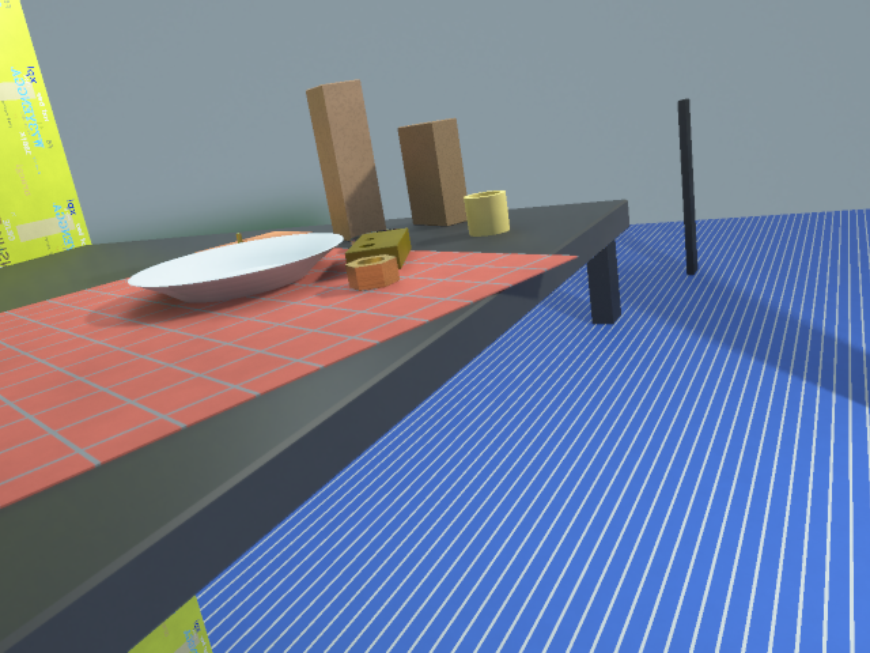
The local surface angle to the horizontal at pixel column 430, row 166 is 90 deg.
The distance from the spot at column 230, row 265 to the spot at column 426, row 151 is 22.3 cm.
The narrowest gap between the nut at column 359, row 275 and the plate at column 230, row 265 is 3.6 cm.
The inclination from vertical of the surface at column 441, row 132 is 1 deg.
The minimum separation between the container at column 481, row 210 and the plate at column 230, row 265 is 11.5 cm.
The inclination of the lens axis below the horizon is 17 deg.
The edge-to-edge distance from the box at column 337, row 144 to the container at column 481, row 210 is 11.3 cm.
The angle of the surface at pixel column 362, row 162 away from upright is 0 deg.
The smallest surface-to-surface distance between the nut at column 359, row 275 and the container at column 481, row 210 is 13.7 cm.
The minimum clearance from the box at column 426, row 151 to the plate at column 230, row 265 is 13.4 cm.
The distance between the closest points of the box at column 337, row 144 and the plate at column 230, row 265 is 6.8 cm.
